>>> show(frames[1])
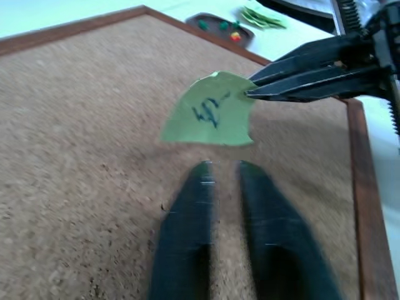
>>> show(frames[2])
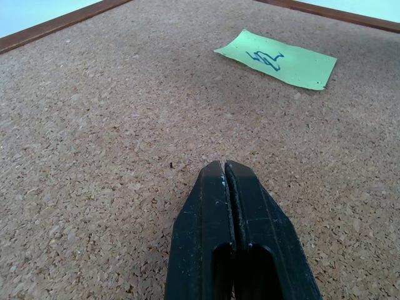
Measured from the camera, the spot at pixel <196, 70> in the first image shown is 23.5 cm away.
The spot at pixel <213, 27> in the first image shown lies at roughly 33.1 cm from the camera.
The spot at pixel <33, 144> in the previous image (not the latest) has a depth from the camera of 12.8 cm.
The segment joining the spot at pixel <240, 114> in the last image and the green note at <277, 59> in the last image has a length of 6.9 cm.
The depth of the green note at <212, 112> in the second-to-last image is 15.0 cm.
